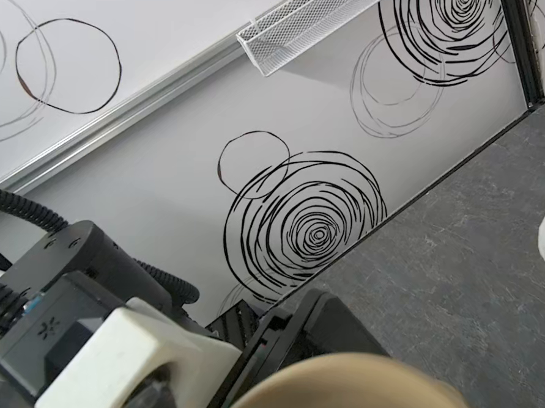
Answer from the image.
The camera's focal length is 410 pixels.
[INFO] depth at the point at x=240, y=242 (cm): 79.6
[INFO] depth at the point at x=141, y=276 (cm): 23.1
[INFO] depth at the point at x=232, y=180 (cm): 74.4
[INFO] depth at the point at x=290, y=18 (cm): 59.9
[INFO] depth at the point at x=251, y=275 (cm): 82.7
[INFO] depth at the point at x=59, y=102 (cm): 64.6
